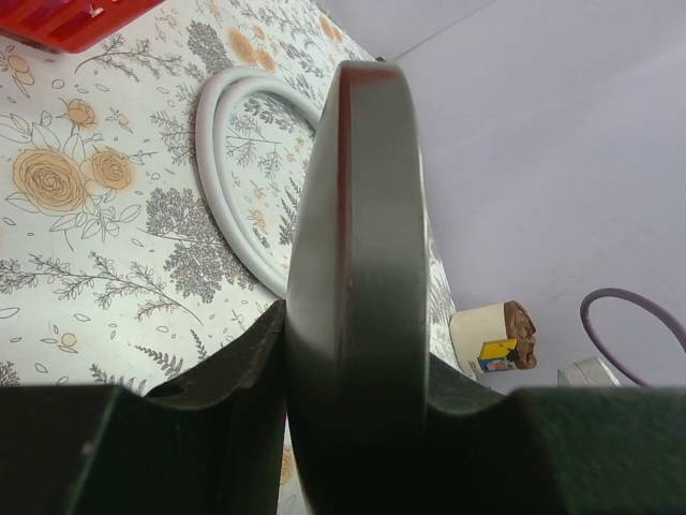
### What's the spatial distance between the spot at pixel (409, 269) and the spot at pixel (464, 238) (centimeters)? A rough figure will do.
85 cm

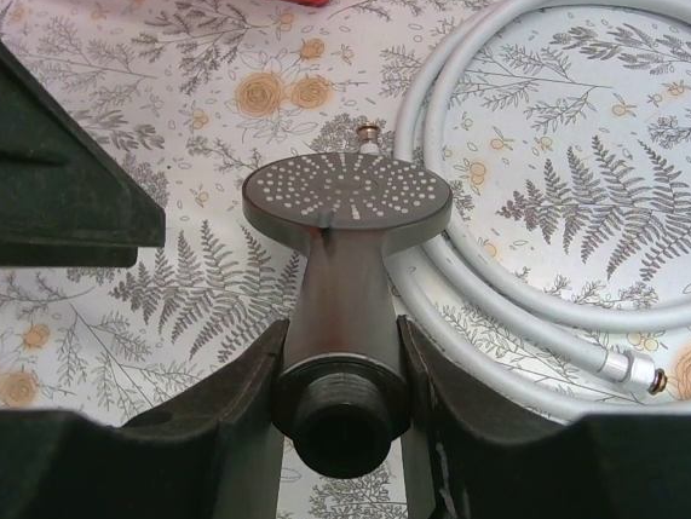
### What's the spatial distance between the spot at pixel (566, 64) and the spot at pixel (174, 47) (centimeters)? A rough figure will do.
31 cm

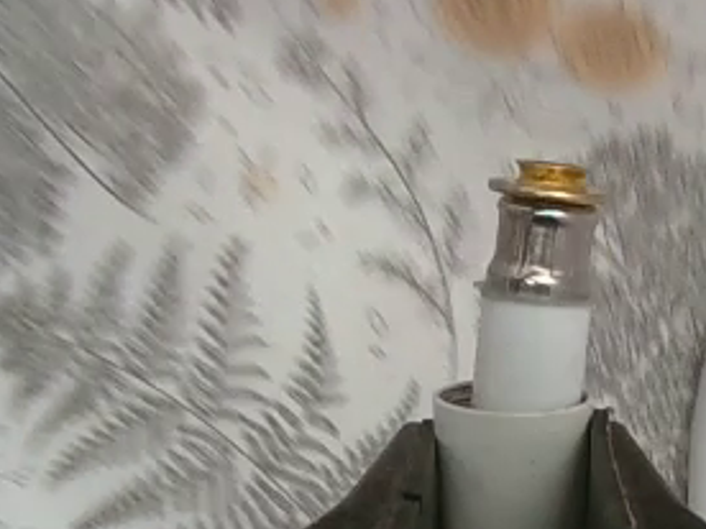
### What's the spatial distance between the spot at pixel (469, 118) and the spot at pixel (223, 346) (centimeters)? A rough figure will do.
10 cm

